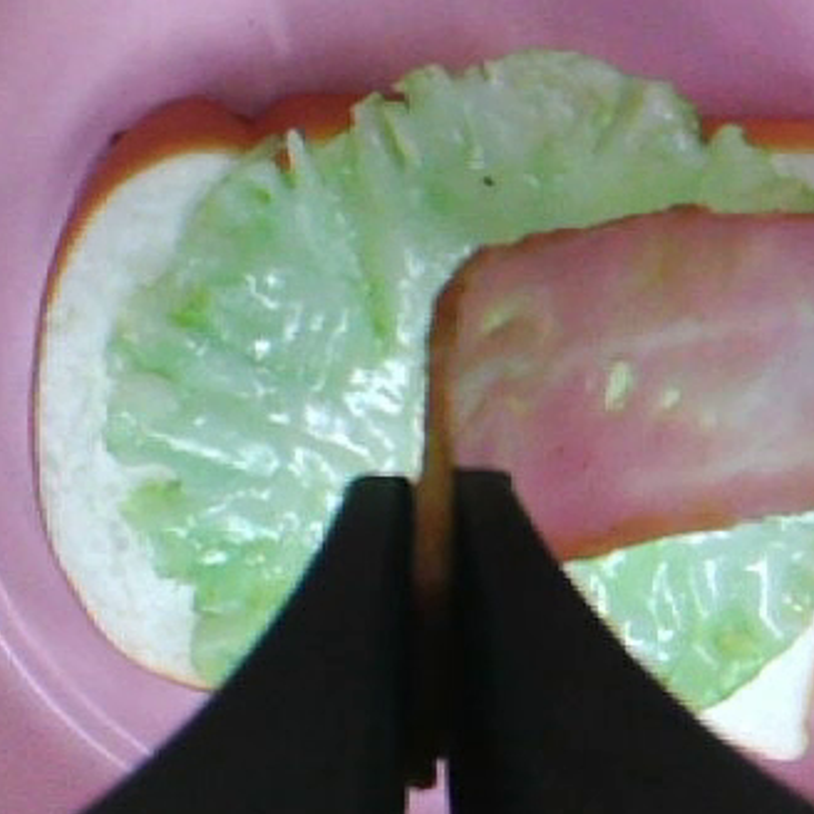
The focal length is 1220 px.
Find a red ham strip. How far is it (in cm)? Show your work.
Pixel: (686, 368)
Opposite edges: (668, 212), (724, 525)
Apparent size = √((724 - 668)² + (525 - 212)²) = 318 px
True size ≈ 4.5 cm
Depth = focal length · true size / apparent size = 1220 · 4.5 / 318 = 17.3 cm
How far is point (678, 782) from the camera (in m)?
0.07
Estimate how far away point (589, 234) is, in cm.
16.5
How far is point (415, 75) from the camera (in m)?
0.17
